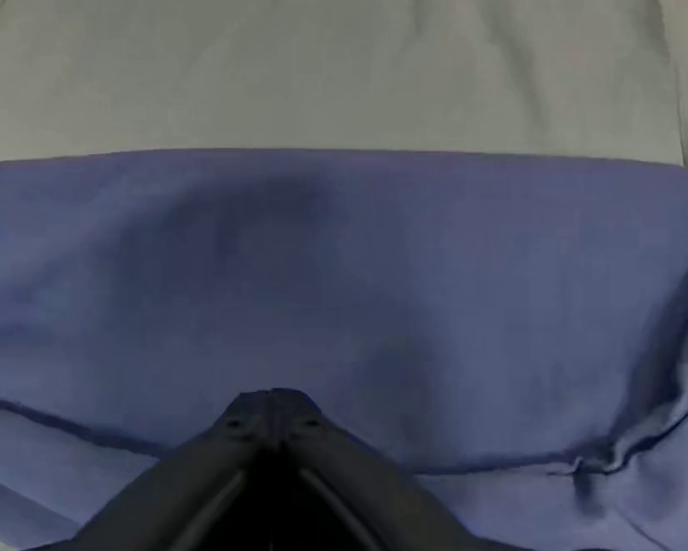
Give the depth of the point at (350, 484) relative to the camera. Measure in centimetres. around 7.4 centimetres
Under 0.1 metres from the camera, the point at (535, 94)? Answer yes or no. no
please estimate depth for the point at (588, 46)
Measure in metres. around 0.187 metres
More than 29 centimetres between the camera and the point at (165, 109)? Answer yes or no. no
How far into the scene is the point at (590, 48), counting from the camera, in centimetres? around 18.7 centimetres
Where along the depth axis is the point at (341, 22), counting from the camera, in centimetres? around 21.0 centimetres
